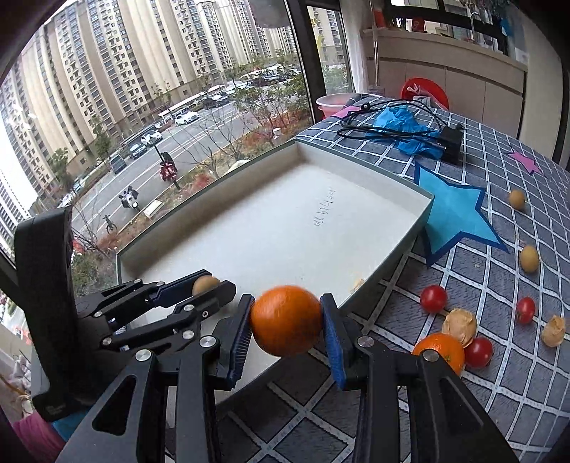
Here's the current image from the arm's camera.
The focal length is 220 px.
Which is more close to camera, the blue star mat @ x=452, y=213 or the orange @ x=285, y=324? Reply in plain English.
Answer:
Of the blue star mat @ x=452, y=213 and the orange @ x=285, y=324, the shallower in depth is the orange.
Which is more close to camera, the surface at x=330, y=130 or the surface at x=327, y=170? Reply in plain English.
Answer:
Of the surface at x=330, y=130 and the surface at x=327, y=170, the shallower in depth is the surface at x=327, y=170.
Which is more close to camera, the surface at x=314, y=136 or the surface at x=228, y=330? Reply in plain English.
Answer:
Of the surface at x=314, y=136 and the surface at x=228, y=330, the shallower in depth is the surface at x=228, y=330.
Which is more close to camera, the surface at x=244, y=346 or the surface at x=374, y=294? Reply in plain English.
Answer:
Of the surface at x=244, y=346 and the surface at x=374, y=294, the shallower in depth is the surface at x=244, y=346.
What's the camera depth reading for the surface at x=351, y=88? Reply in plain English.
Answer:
The camera sees the surface at x=351, y=88 at a depth of 1.388m.
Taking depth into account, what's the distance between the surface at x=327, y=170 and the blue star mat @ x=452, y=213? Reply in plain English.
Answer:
The actual distance between the surface at x=327, y=170 and the blue star mat @ x=452, y=213 is close to 0.166m.
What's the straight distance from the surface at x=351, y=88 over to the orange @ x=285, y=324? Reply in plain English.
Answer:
The estimated distance from the orange @ x=285, y=324 to the surface at x=351, y=88 is 1.889m.
